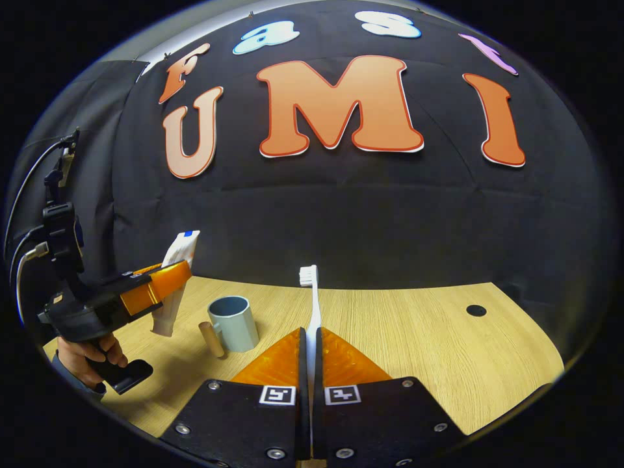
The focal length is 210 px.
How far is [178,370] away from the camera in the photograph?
0.238 m

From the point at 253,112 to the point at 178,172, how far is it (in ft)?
1.078

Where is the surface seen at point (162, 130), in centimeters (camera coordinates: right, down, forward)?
(-53.3, -42.9, 50.6)

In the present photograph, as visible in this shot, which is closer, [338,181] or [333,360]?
[333,360]

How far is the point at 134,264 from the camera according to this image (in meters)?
0.598

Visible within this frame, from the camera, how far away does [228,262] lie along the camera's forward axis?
0.606 meters

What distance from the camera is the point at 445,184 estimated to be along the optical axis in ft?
1.267

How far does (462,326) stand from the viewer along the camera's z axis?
30.9 cm

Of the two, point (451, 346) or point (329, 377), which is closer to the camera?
point (329, 377)

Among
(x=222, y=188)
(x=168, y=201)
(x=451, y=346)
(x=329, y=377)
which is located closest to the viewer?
(x=329, y=377)

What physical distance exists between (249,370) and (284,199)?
17.75 inches

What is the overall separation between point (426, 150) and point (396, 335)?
0.442 meters

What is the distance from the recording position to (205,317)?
425mm

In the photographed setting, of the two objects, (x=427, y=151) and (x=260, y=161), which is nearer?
(x=427, y=151)

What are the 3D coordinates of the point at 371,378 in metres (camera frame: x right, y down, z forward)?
(0.029, 0.077, 0.072)

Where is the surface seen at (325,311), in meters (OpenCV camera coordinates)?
(0.032, 0.203, 0.449)

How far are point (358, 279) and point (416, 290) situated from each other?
0.169m

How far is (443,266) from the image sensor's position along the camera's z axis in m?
0.456

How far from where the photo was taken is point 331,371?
0.269 ft

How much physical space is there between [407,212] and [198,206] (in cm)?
57.7

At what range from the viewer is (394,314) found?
40.6 cm

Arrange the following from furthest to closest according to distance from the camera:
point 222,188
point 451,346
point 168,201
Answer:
point 168,201 > point 222,188 > point 451,346

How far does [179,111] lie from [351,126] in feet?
1.867
